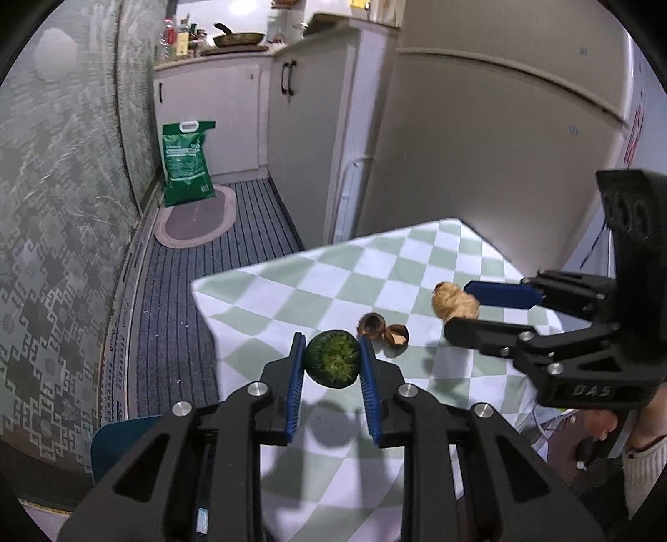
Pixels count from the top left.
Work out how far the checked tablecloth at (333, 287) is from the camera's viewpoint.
approx. 202 mm

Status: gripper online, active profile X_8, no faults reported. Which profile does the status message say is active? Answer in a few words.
Profile X_8

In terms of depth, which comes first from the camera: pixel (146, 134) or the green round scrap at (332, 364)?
the green round scrap at (332, 364)

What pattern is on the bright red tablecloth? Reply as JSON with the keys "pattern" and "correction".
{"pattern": "checked", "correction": "The tablecloth is pale green and white, not bright red."}

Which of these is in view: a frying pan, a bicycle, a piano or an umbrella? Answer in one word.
Pan

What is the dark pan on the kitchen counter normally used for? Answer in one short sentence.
It is used for frying food.

